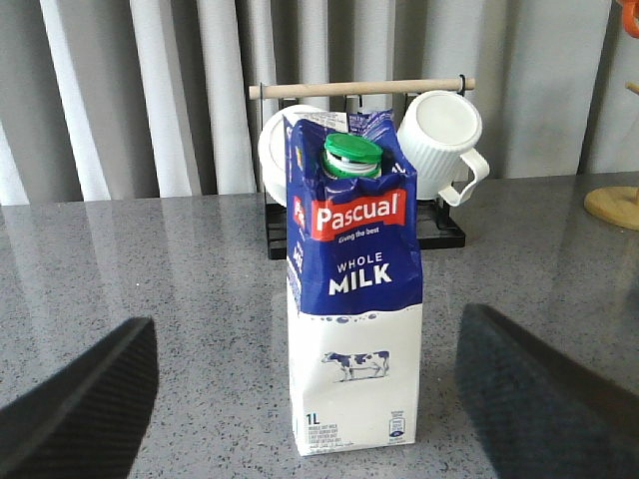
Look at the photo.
Depth reading at the milk (centimetres)? Answer in a sentence.

The camera is 25.3 cm from the milk.

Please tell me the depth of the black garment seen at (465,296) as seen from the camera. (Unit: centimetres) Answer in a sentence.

There isn't a black garment in this view.

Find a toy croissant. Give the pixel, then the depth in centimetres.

I don't see the toy croissant anywhere in the frame.

